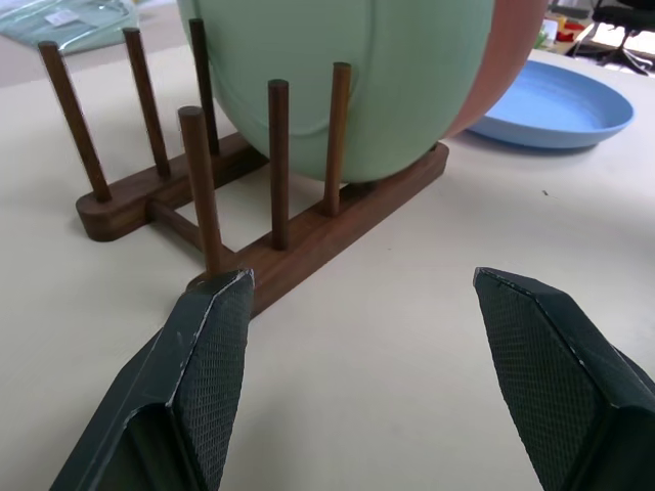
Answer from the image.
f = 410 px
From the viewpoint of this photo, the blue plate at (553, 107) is 15.8 inches away.
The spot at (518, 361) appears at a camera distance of 3.3 inches.
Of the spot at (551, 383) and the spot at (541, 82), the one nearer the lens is the spot at (551, 383).
